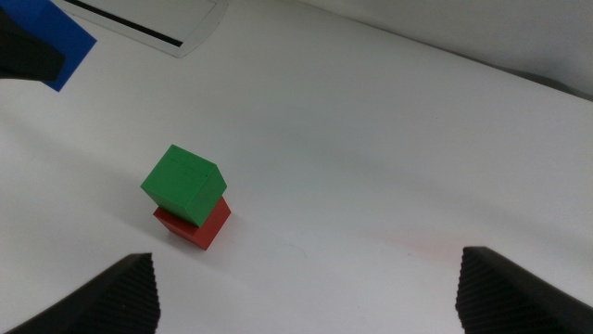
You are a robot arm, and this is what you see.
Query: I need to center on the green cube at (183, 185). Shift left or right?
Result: left
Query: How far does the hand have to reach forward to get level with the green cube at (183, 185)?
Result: ~251 mm
